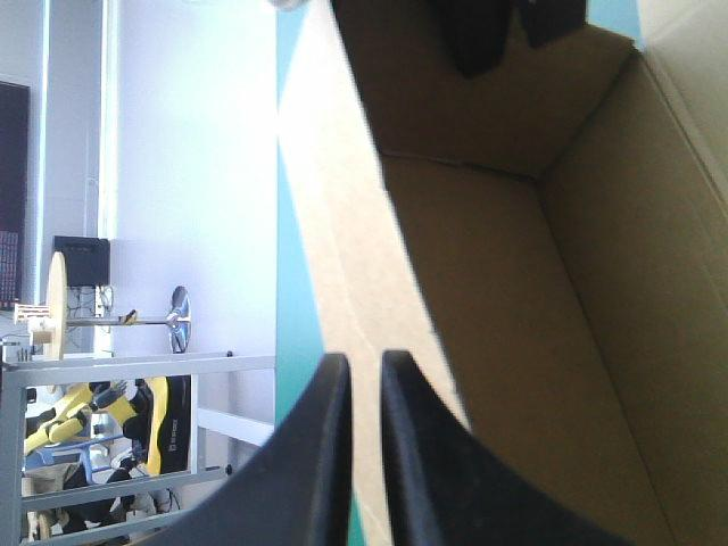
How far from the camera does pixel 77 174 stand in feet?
15.20

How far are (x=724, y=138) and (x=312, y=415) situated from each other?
0.25 meters

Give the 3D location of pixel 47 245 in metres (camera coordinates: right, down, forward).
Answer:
(-2.423, 0.001, 4.408)

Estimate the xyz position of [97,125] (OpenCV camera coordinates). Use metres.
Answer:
(-2.217, -1.011, 4.799)

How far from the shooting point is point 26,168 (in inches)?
174.16

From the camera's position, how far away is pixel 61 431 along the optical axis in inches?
124.84

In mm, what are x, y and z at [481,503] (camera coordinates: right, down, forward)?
(14, 30, 66)

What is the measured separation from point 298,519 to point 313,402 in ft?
0.10

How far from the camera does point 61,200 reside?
4.54 m

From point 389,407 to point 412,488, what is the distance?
2.4cm

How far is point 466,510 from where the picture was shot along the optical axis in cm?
6.4

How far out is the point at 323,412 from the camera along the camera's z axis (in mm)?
90

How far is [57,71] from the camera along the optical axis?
15.381ft

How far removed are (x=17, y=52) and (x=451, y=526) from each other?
5474 mm

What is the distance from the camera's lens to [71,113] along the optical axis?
15.387 ft

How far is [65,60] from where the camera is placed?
4.73 meters

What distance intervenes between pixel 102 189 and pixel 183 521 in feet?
16.90
